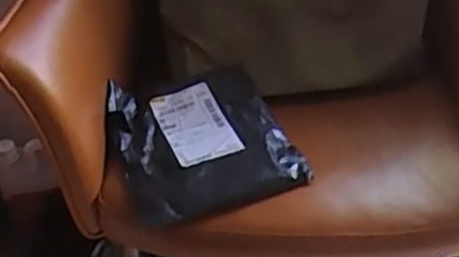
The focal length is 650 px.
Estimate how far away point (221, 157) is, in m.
0.742
